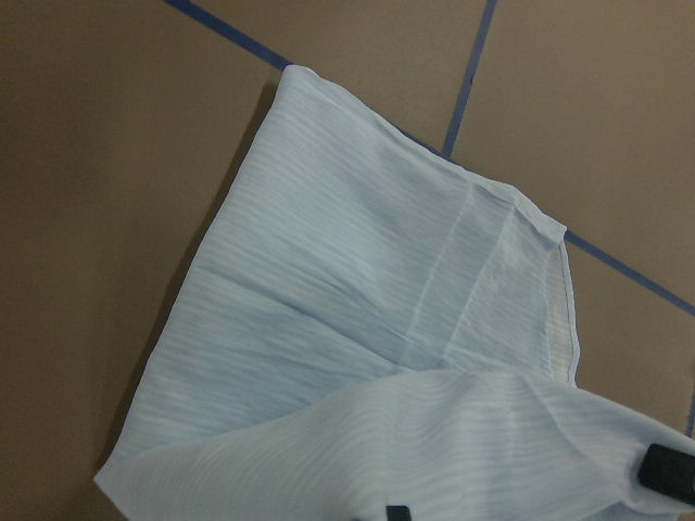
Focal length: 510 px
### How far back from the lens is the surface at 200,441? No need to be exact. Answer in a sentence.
The surface at 200,441 sits 30 cm from the camera.

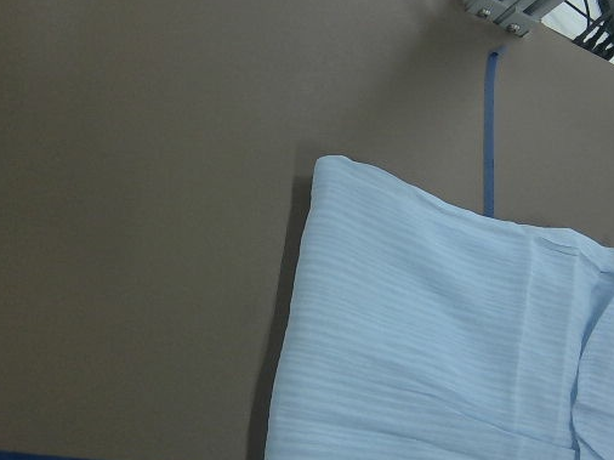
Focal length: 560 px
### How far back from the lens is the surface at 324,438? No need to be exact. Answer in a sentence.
The surface at 324,438 sits 32 cm from the camera.

